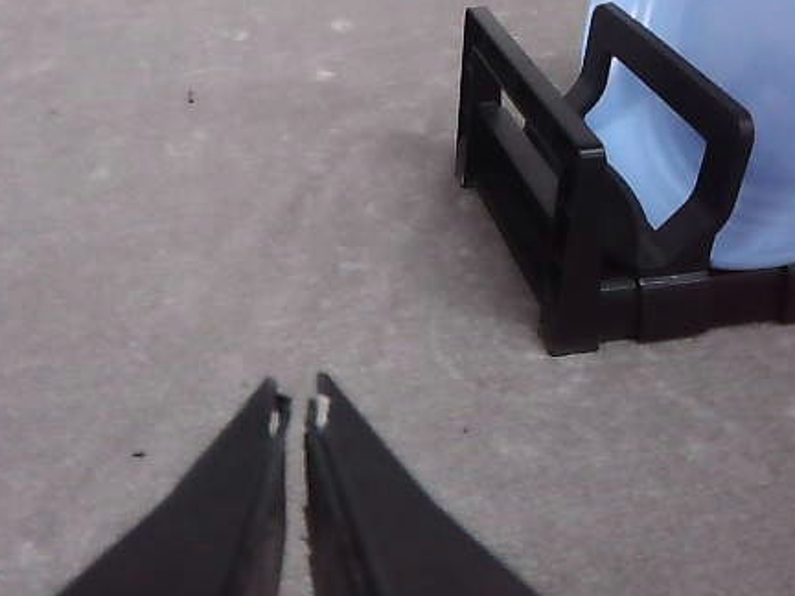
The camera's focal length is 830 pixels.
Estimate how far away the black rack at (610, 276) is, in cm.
30.3
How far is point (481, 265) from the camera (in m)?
0.323
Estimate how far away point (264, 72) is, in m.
0.484
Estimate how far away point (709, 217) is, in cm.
26.7
